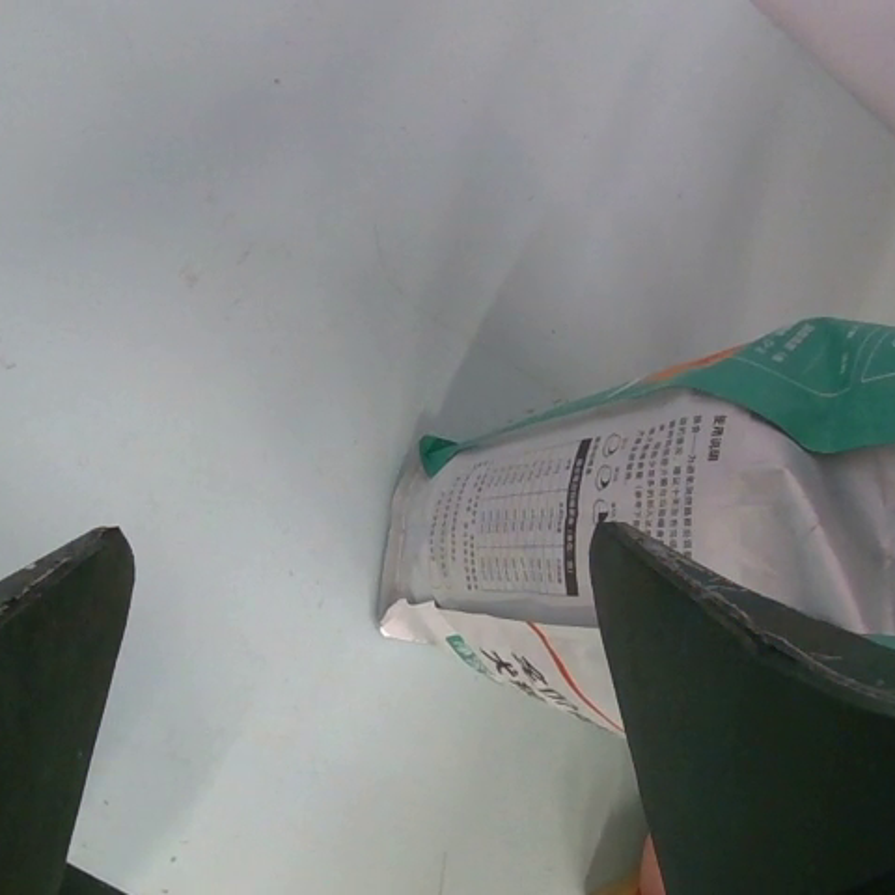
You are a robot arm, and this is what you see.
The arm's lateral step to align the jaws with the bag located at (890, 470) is 13 cm right.
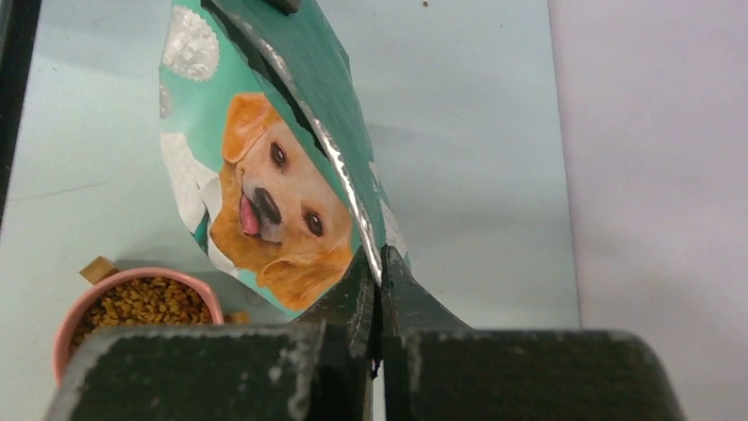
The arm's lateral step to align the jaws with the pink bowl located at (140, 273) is 21 cm left.
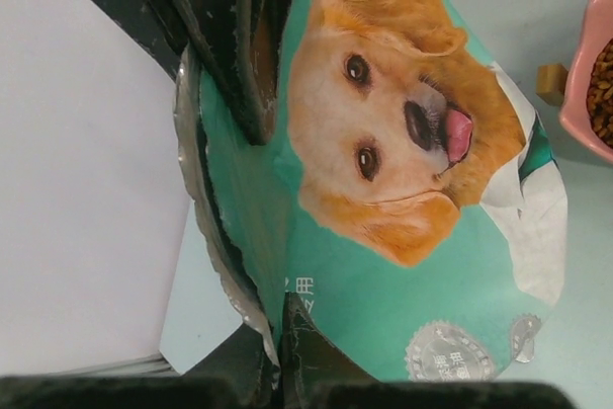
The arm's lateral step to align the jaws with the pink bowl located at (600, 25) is 21 cm right.
